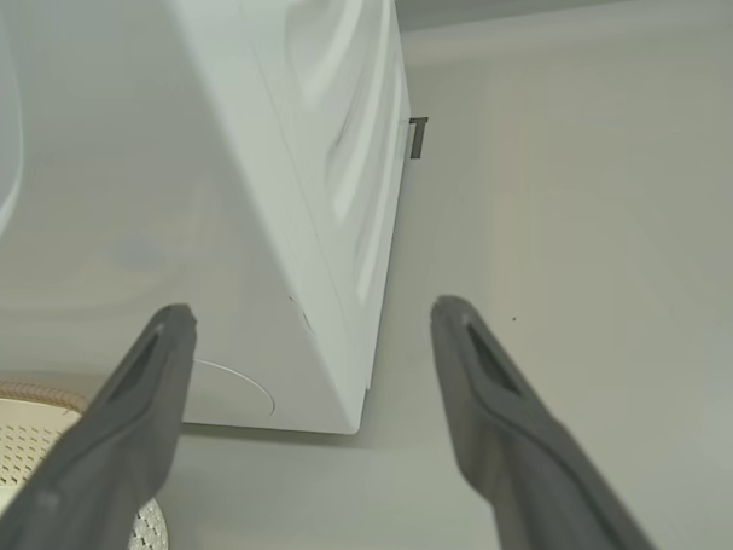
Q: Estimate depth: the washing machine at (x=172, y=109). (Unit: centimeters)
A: The camera is 23.7 cm from the washing machine at (x=172, y=109).
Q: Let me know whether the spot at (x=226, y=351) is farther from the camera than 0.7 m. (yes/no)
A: no
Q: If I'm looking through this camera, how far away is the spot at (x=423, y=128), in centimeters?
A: 72.9 cm, roughly.
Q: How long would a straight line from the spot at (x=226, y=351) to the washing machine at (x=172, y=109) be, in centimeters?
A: About 19.5 cm, straight-line.
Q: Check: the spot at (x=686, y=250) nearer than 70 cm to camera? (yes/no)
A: yes
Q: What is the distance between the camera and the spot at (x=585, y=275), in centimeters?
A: Estimated at 55.4 cm.
